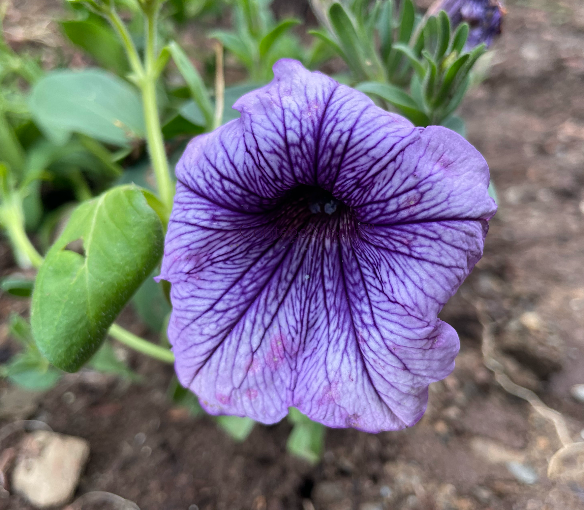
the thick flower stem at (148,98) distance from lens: 0.147 metres
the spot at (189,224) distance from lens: 0.120 metres
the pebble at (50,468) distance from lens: 0.164 metres
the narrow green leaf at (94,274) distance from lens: 0.122 metres
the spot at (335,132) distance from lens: 0.111 metres
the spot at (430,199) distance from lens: 0.109 metres
